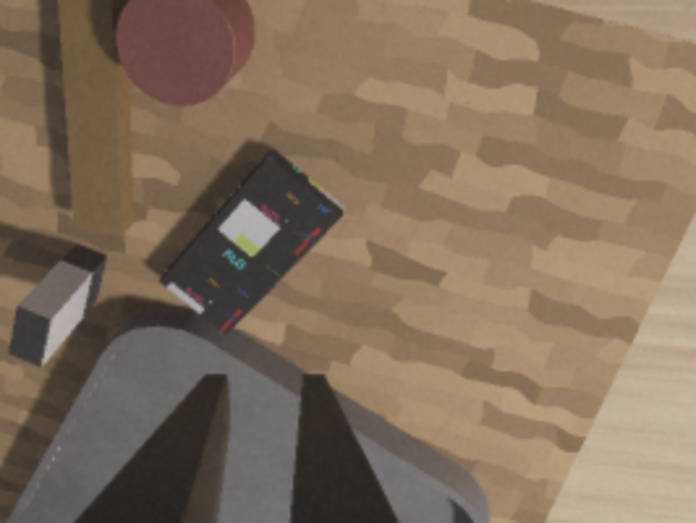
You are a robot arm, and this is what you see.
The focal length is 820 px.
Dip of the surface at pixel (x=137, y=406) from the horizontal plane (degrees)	0°
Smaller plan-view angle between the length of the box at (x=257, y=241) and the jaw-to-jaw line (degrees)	50°
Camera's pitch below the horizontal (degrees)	59°
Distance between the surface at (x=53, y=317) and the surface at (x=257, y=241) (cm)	9 centimetres
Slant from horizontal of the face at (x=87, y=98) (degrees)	0°
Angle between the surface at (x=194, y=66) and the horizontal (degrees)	0°
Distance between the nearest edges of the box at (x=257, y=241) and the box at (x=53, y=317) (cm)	3 centimetres
